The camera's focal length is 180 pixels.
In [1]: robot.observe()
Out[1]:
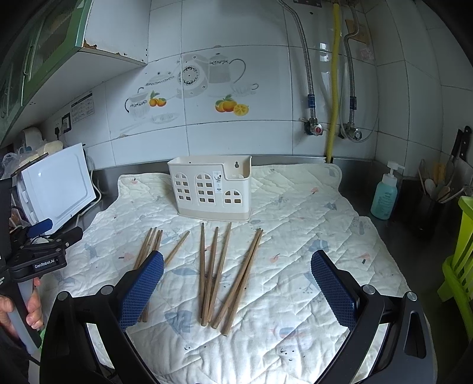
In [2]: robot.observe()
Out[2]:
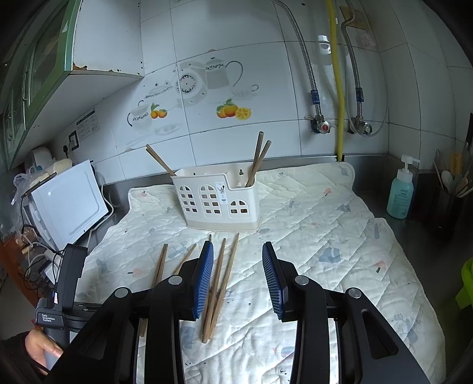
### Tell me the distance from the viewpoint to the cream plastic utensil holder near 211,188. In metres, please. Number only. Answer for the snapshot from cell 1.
0.402

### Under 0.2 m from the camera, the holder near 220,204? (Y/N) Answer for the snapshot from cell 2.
N

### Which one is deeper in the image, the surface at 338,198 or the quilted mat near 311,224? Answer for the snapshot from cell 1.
surface at 338,198

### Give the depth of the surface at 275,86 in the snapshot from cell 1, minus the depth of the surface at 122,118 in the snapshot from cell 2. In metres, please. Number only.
-0.073

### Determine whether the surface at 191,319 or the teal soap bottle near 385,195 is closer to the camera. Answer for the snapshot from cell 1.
surface at 191,319

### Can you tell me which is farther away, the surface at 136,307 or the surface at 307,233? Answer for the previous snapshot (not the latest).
surface at 307,233

